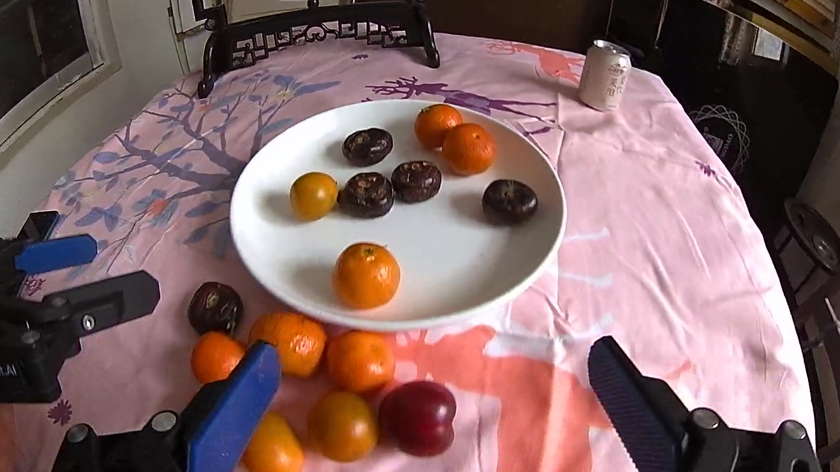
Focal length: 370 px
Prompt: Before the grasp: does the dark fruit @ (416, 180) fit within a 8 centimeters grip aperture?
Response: Yes

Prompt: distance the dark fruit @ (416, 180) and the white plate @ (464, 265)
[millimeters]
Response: Straight line: 76 millimeters.

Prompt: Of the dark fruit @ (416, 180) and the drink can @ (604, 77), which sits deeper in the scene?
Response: My answer is the drink can.

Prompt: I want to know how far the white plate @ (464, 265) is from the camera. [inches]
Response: Somewhere near 10.1 inches.

